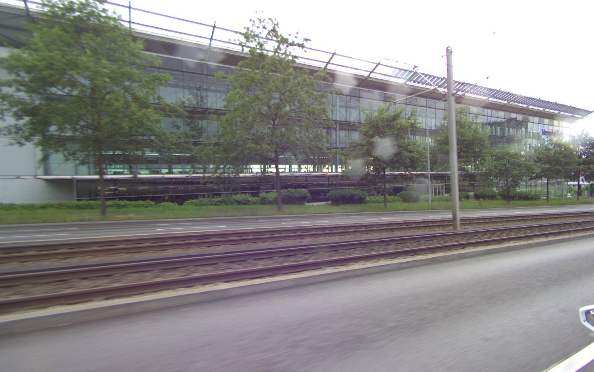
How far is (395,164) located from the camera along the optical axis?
91.5 feet

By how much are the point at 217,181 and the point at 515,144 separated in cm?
3852

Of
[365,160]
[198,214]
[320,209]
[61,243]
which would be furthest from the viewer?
[365,160]

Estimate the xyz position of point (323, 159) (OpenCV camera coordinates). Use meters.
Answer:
(2.02, -2.32, 25.23)

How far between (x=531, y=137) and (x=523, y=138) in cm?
1081

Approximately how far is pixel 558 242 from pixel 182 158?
32675 mm

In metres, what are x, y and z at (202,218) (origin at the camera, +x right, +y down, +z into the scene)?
(-6.04, 1.81, 18.92)

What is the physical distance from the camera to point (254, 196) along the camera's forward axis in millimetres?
31017

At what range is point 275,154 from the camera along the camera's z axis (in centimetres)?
2450

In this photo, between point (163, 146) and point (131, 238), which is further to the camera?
point (163, 146)

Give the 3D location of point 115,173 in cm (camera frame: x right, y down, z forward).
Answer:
(-1737, -137, 2886)

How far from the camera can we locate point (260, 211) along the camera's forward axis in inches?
897

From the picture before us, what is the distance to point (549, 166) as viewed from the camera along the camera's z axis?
4611 centimetres

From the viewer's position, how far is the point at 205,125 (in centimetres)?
2539

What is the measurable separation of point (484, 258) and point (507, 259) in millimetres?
544

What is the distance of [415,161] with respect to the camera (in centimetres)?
2856

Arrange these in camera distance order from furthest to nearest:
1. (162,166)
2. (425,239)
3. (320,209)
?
(162,166)
(320,209)
(425,239)

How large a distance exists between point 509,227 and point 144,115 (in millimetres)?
19402

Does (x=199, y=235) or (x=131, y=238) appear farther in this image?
(x=199, y=235)

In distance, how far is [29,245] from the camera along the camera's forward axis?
7.83 meters

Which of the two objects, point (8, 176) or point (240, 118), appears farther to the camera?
point (8, 176)

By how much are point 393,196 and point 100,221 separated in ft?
110

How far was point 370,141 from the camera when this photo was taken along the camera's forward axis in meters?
28.3
